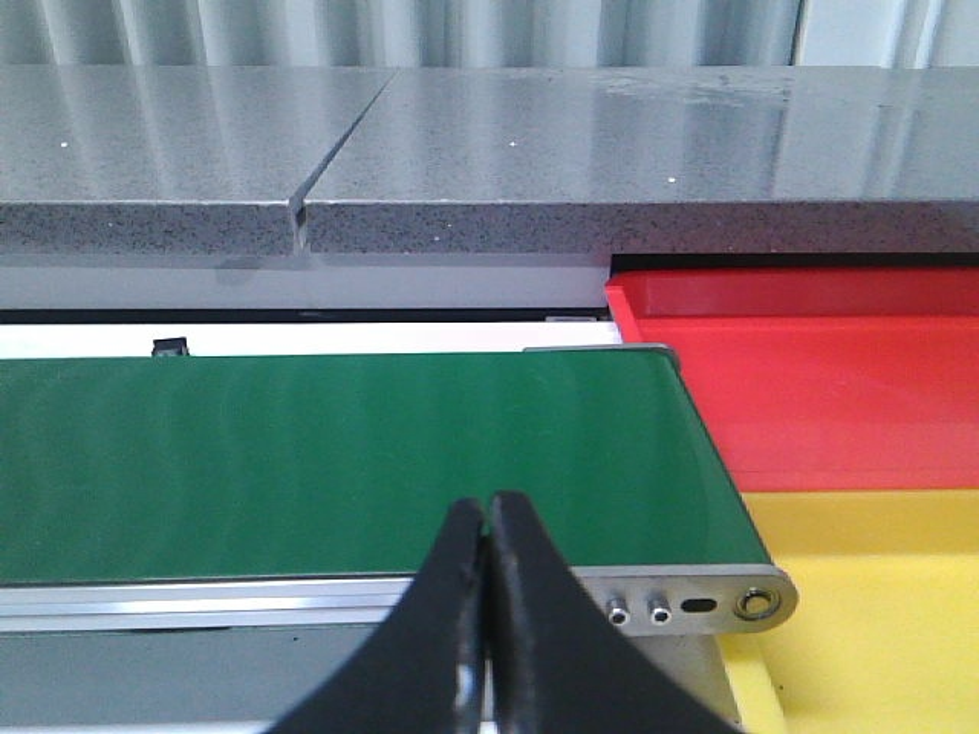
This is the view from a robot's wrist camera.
> The yellow plastic tray near column 875, row 653: how do the jaws need to move on all three axes to get there, in inches? Tell me briefly.
Looks like 6.0 inches to the right, 5.9 inches down and 5.7 inches forward.
> I want to know the distance between the gripper fingertips and the red plastic tray near column 831, row 378. Use inches. Tell me briefly.
Estimated at 17.0 inches.
> The green conveyor belt near column 181, row 467 is how far from the camera, in inches? Tell me briefly.
Maybe 11.8 inches.
